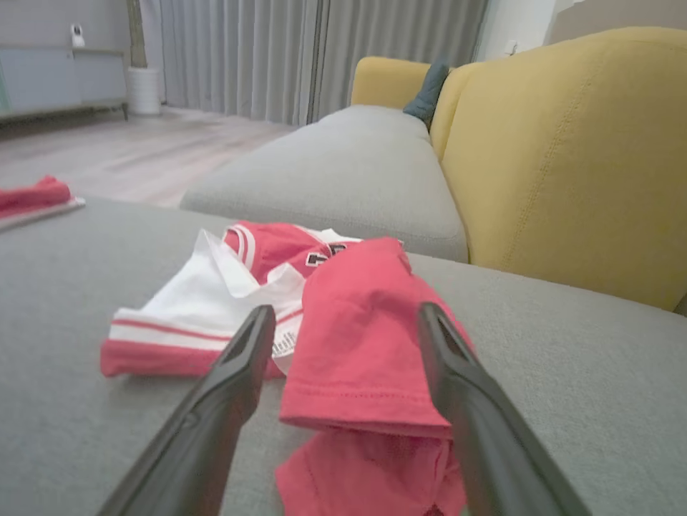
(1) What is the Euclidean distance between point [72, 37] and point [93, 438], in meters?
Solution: Going straight from point [72, 37] to point [93, 438] covers 3.450 meters.
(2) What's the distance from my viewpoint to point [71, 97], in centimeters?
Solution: The distance between the lens and point [71, 97] is 231.3 centimeters.
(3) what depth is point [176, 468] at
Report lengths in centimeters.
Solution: The depth of point [176, 468] is 5.7 centimeters.
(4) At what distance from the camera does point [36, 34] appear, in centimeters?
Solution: Point [36, 34] has a depth from the camera of 232.2 centimeters.
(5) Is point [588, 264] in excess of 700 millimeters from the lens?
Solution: Nope
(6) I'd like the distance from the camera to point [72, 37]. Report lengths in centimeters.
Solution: From the viewpoint of this photo, point [72, 37] is 256.4 centimeters away.
